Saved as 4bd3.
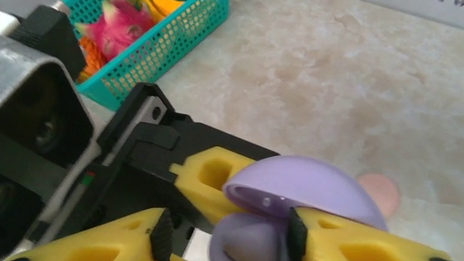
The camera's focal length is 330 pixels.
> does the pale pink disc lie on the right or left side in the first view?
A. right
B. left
A
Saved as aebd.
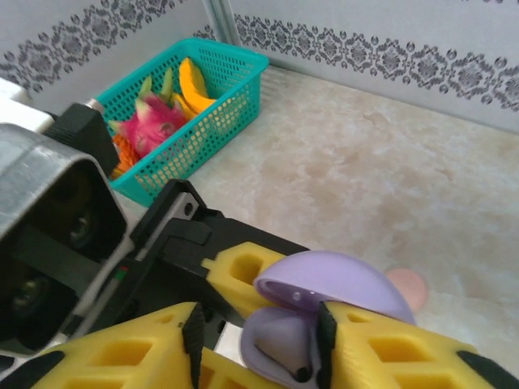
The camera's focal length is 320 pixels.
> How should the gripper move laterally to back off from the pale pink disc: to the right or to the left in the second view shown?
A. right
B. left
B
